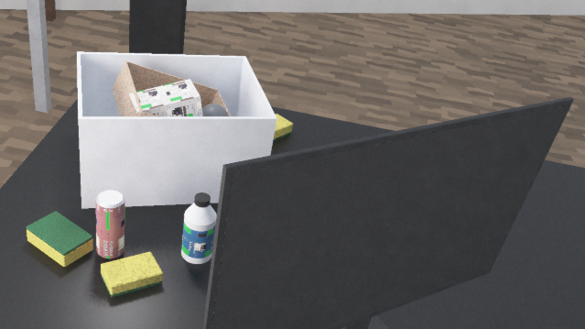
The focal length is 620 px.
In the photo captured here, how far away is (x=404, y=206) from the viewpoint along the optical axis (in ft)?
2.902

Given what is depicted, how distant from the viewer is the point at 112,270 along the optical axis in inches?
44.01

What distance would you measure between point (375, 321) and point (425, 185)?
0.380m

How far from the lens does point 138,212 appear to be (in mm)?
1311

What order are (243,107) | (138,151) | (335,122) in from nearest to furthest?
(138,151) < (243,107) < (335,122)

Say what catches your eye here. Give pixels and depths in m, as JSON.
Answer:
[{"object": "can", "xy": [110, 224], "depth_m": 1.129}, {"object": "sponge", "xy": [59, 238], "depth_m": 1.153}, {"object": "box", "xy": [170, 100], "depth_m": 1.282}, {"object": "bottle", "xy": [199, 230], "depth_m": 1.163}]

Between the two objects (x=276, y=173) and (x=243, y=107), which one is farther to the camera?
(x=243, y=107)

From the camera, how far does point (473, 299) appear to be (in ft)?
4.154

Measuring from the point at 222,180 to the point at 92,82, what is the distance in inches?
35.31

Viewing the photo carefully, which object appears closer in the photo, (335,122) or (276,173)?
(276,173)

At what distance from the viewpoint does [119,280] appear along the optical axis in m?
1.101

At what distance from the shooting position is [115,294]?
3.618ft

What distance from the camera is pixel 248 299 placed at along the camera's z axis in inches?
31.93

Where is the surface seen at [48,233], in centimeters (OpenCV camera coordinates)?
(-46.9, 13.2, 116.0)

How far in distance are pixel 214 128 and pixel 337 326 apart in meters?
0.498

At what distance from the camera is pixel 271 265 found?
796mm

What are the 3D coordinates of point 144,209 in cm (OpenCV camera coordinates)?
(-32.2, 9.7, 132.2)

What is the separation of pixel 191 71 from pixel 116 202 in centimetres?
49.4
